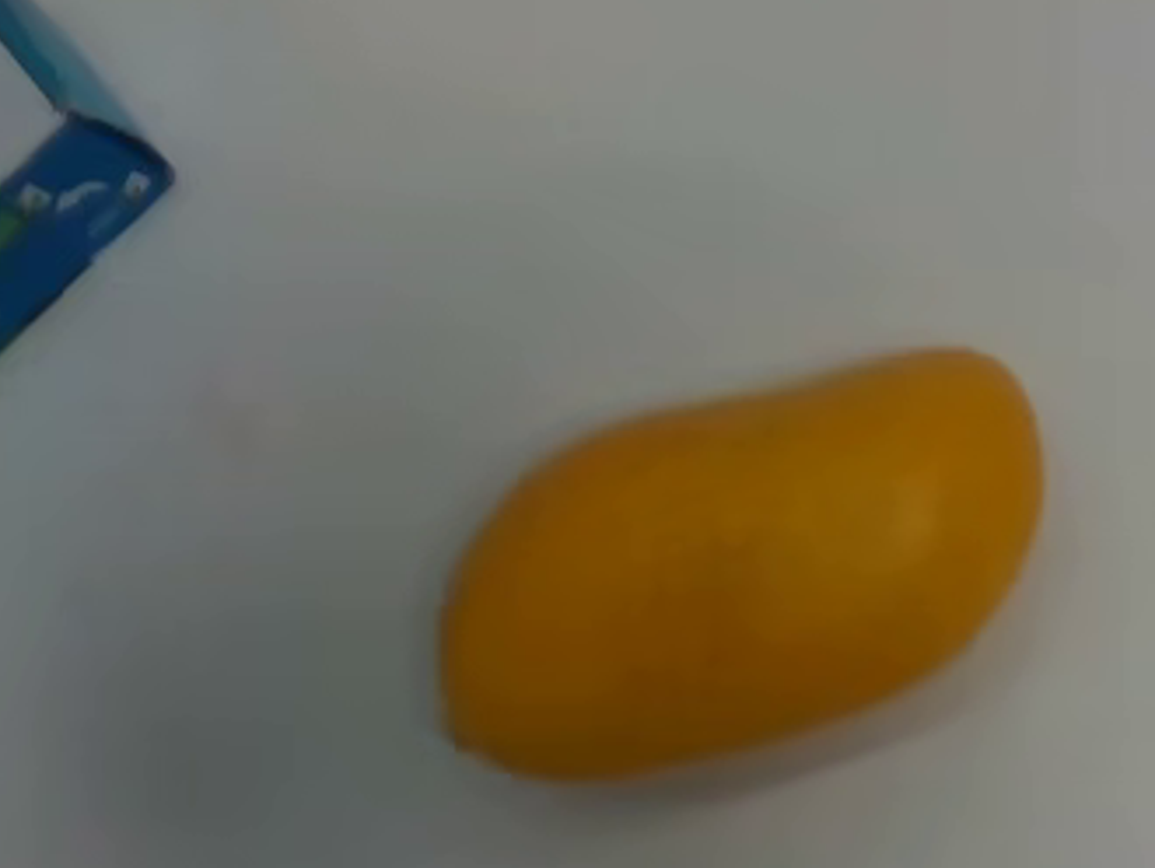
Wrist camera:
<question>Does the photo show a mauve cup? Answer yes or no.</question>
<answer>no</answer>
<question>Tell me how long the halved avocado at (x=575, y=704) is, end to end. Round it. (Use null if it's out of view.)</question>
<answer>null</answer>
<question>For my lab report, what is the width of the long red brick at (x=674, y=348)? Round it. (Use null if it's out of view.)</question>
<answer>null</answer>
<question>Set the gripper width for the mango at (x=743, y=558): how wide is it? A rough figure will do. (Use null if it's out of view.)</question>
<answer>about 63 mm</answer>
